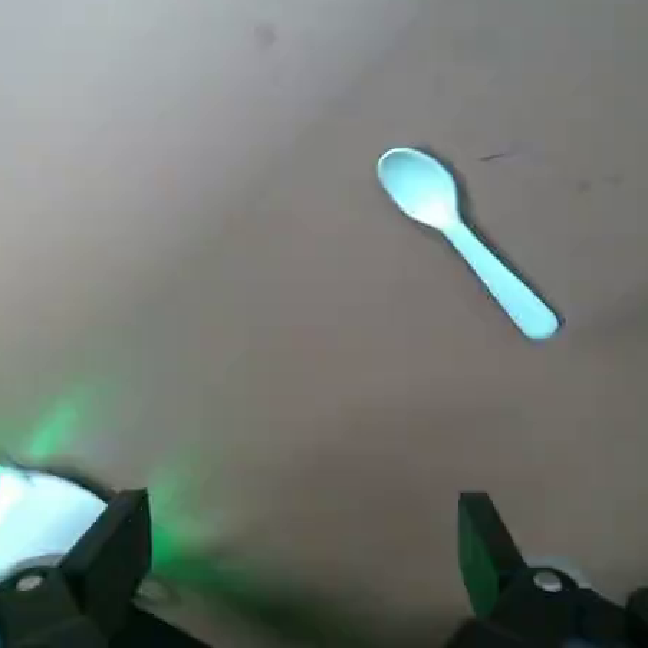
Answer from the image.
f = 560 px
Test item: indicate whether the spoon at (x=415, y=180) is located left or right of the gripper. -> Right.
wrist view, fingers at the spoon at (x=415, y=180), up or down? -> Up.
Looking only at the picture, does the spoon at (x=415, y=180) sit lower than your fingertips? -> No.
